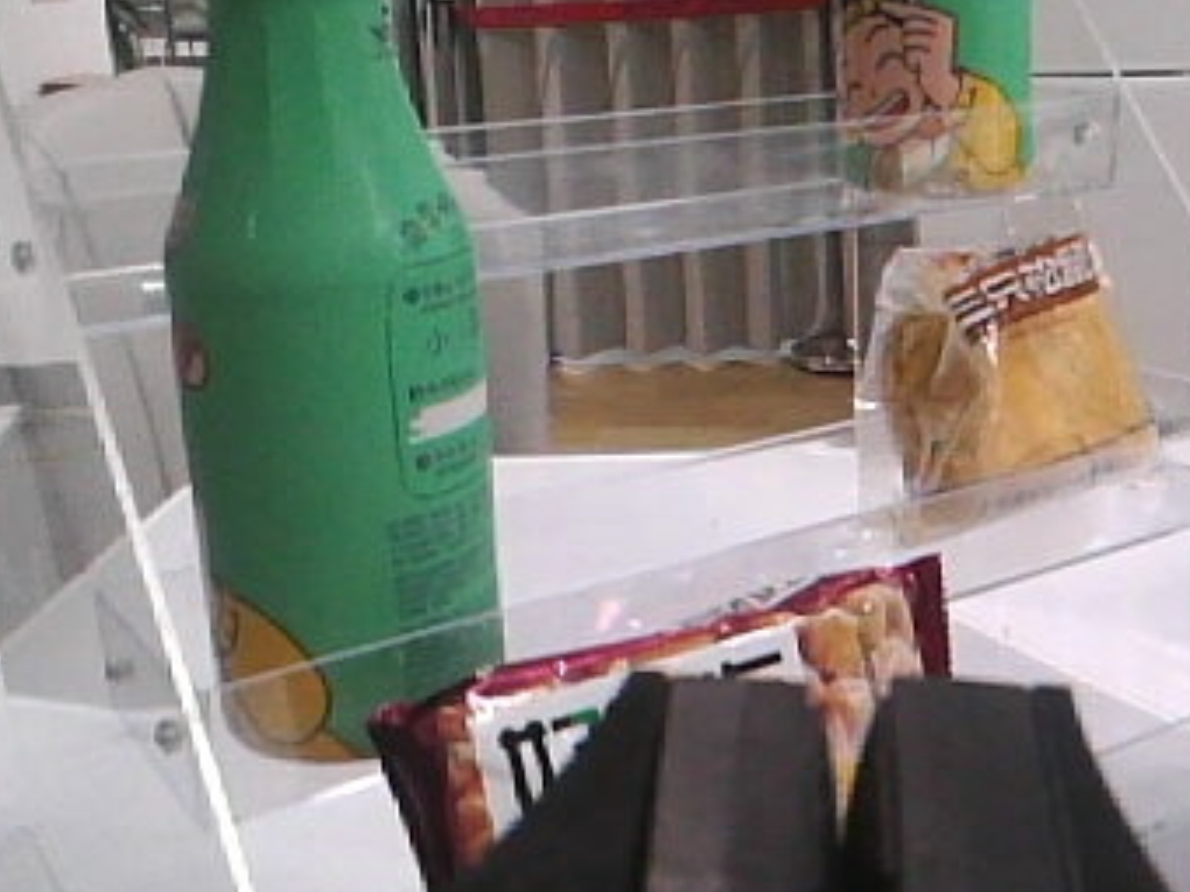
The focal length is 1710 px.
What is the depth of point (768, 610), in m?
0.403
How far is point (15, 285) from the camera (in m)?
0.424
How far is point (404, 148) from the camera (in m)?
0.371
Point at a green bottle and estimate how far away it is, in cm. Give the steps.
Position in the image: (323, 253)
Endpoints: (170, 290), (469, 253)
Size in the image = sqrt((469 - 170)**2 + (290 - 253)**2) = 301 px
True size ~ 6.2 cm
Distance from the camera = focal length * true size / size in the image = 1710 * 6.2 / 301 = 35.2 cm
